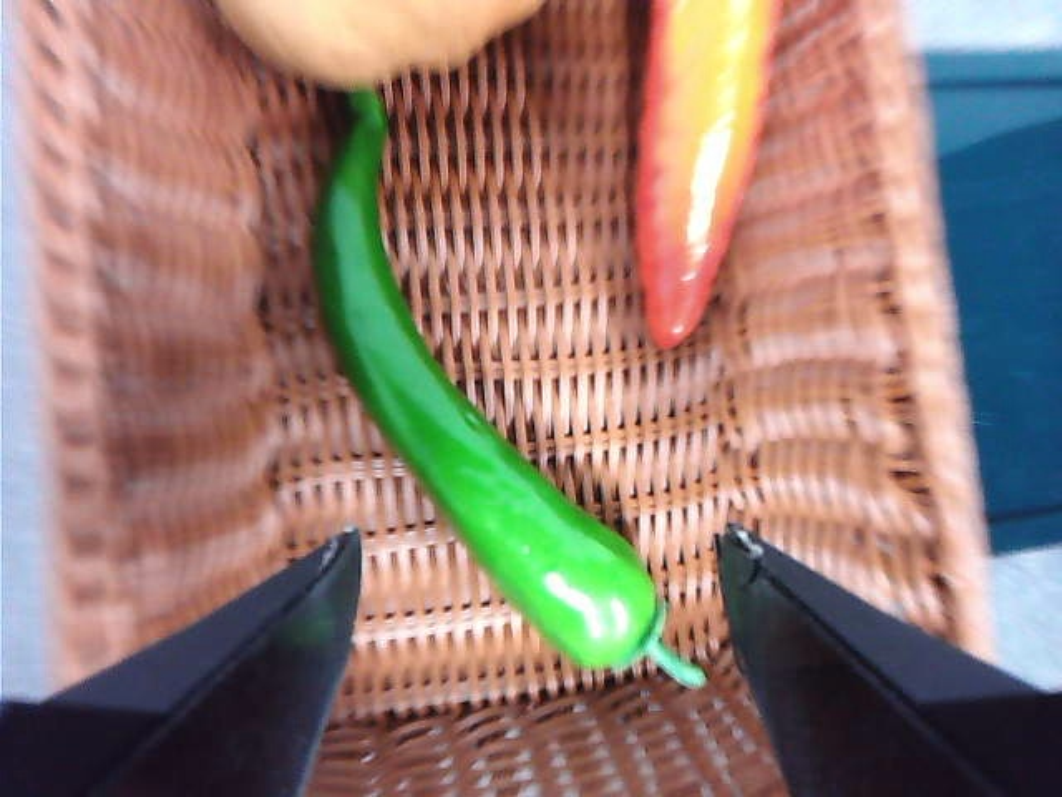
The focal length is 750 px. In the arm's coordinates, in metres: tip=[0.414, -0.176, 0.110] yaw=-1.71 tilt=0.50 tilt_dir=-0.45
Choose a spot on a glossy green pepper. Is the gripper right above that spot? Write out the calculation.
Glossy green pepper: pixel (447, 449)
Spot straight below the gripper: (511, 535)
Offset right in the image ≈ -0.015 m
Offset up in the image ≈ 0.020 m
Image right, in the arm's axes = (cos(yaw), sin(yaw)) = (cos(-1.71), sin(-1.71)) = (-0.139, -0.990)
Image up, in the arm's axes = (-sin(yaw), cos(yaw)) = (0.990, -0.139)
Move = offset right × image right + offset up × image up = -0.015 × (-0.139, -0.990) + 0.020 × (0.990, -0.139) = (0.022, 0.012) m
New position = tip + move = (0.414, -0.176) + (0.022, 0.012) = (0.436, -0.164) m
Length of the move = √(0.022² + 0.012²) = 0.025 m
Lined up (within 0.02 m)? 0.025 ≥ 0.02, so no
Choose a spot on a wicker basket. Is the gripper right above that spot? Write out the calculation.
Wicker basket: pixel (797, 415)
Spot straight below the gripper: (511, 535)
Offset right in the image ≈ 0.086 m
Offset up in the image ≈ 0.031 m
Image right, in the arm's axes = (cos(yaw), sin(yaw)) = (cos(-1.71), sin(-1.71)) = (-0.139, -0.990)
Image up, in the arm's axes = (-sin(yaw), cos(yaw)) = (0.990, -0.139)
Move = offset right × image right + offset up × image up = 0.086 × (-0.139, -0.990) + 0.031 × (0.990, -0.139) = (0.019, -0.089) m
New position = tip + move = (0.414, -0.176) + (0.019, -0.089) = (0.433, -0.265) m
Length of the move = √(0.019² + (-0.089)²) = 0.091 m
Lined up (within 0.02 m)? 0.091 ≥ 0.02, so no
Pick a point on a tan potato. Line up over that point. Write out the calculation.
Tan potato: pixel (364, 25)
Spot straight below the gripper: (511, 535)
Offset right in the image ≈ -0.036 m
Offset up in the image ≈ 0.122 m
Image right, in the arm's axes = (cos(yaw), sin(yaw)) = (cos(-1.71), sin(-1.71)) = (-0.139, -0.990)
Image up, in the arm's axes = (-sin(yaw), cos(yaw)) = (0.990, -0.139)
Move = offset right × image right + offset up × image up = -0.036 × (-0.139, -0.990) + 0.122 × (0.990, -0.139) = (0.126, 0.019) m
New position = tip + move = (0.414, -0.176) + (0.126, 0.019) = (0.540, -0.157) m
Length of the move = √(0.126² + 0.019²) = 0.127 m
Lined up already (within 0.02 m)? 0.127 ≥ 0.02, so no
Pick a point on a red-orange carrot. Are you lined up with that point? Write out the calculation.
Red-orange carrot: pixel (697, 151)
Spot straight below the gripper: (511, 535)
Offset right in the image ≈ 0.052 m
Offset up in the image ≈ 0.102 m
Image right, in the arm's axes = (cos(yaw), sin(yaw)) = (cos(-1.71), sin(-1.71)) = (-0.139, -0.990)
Image up, in the arm's axes = (-sin(yaw), cos(yaw)) = (0.990, -0.139)
Move = offset right × image right + offset up × image up = 0.052 × (-0.139, -0.990) + 0.102 × (0.990, -0.139) = (0.094, -0.066) m
New position = tip + move = (0.414, -0.176) + (0.094, -0.066) = (0.508, -0.242) m
Length of the move = √(0.094² + (-0.066)²) = 0.115 m
Lined up (within 0.02 m)? 0.115 ≥ 0.02, so no
